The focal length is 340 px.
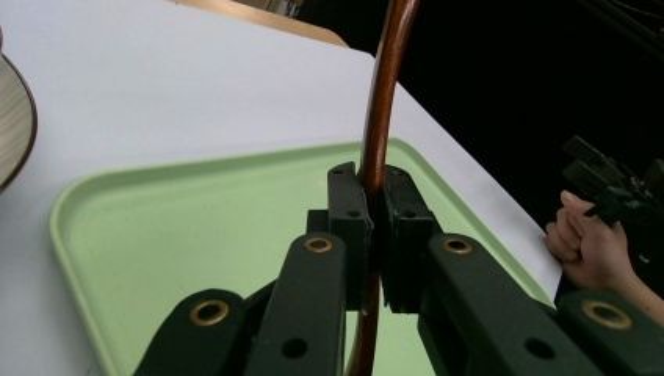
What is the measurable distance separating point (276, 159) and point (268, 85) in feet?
0.424

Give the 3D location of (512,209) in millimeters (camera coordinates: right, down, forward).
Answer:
(282, 33, 529)

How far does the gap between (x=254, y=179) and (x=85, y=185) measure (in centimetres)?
10.7

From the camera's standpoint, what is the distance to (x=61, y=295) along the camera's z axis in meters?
0.145

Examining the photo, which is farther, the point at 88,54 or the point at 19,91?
the point at 88,54

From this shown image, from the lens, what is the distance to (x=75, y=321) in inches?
5.58

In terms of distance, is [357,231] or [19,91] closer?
[357,231]

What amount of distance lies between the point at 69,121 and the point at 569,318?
0.836ft

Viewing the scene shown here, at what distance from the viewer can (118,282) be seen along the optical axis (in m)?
0.159

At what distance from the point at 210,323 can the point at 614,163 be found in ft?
1.951

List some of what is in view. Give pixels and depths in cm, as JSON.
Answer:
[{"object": "handle", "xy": [382, 101], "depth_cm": 9.1}]

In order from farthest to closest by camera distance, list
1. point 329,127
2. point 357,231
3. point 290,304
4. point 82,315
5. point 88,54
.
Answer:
1. point 329,127
2. point 88,54
3. point 82,315
4. point 357,231
5. point 290,304

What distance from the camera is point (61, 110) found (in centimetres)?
20.6

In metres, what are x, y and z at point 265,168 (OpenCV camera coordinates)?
(-0.052, -0.016, 0.267)

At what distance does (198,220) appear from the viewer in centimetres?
20.4

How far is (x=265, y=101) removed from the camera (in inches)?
13.44

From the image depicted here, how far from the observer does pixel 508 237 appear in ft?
1.483

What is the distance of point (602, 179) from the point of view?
396 mm
